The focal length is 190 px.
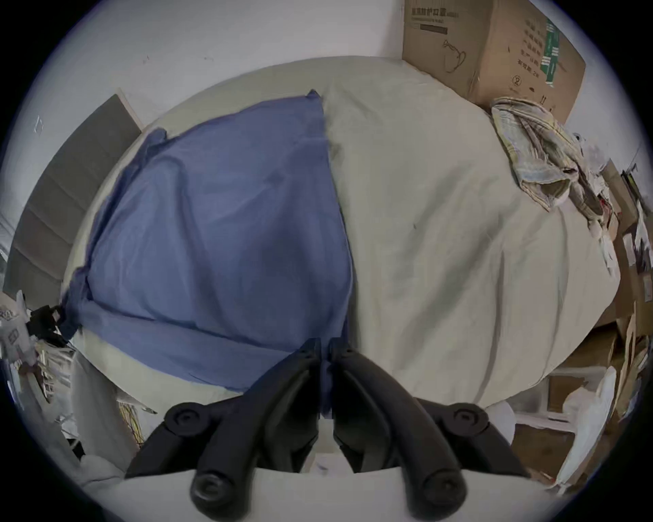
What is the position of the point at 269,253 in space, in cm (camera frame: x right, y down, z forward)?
(-5.3, -0.7, 17.6)

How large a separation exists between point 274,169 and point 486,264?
0.24 meters

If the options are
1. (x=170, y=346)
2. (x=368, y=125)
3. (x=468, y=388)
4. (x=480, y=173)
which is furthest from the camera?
(x=368, y=125)

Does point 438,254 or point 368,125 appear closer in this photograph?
point 438,254

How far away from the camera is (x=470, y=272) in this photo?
0.464 ft

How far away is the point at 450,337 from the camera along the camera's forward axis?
123 millimetres

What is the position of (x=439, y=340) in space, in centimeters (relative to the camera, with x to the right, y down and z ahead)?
(8.7, 6.0, 12.4)

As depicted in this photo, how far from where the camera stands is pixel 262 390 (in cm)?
6.0

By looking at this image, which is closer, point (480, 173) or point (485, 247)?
point (485, 247)

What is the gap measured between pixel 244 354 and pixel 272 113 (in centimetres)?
34.3

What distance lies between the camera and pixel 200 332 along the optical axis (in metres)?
0.15

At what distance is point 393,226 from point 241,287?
150mm

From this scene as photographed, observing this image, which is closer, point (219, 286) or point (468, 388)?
point (468, 388)

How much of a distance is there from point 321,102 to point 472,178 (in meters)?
0.29

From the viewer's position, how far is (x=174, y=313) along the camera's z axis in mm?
160

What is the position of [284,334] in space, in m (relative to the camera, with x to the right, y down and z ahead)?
(-0.035, 0.061, 0.153)

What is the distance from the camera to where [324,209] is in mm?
180

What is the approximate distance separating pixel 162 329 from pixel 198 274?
0.08 m

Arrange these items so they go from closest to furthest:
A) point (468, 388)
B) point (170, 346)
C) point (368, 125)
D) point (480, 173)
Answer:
point (468, 388)
point (170, 346)
point (480, 173)
point (368, 125)

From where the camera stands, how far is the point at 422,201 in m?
0.17

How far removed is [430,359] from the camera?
120 mm

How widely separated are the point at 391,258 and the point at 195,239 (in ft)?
0.68

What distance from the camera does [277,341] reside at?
5.96 inches
